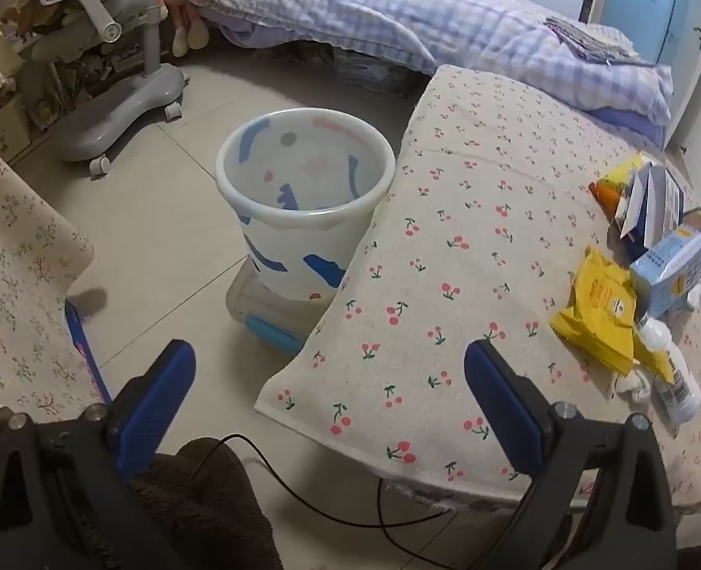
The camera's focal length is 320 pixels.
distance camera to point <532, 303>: 21 centimetres
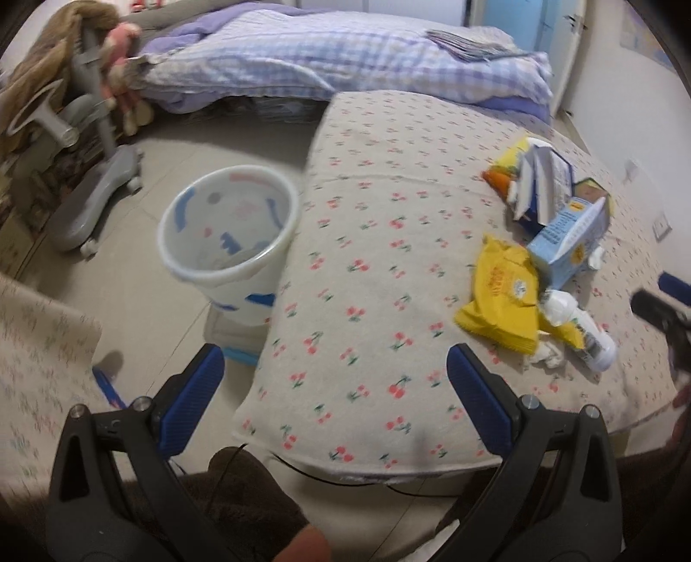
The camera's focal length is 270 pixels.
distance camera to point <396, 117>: 38 centimetres
